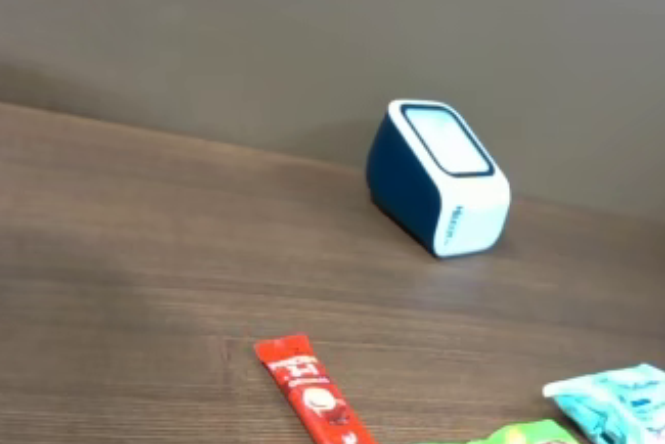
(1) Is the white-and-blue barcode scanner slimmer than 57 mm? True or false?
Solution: false
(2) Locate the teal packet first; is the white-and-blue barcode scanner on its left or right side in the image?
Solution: left
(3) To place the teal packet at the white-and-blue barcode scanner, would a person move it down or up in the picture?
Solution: up
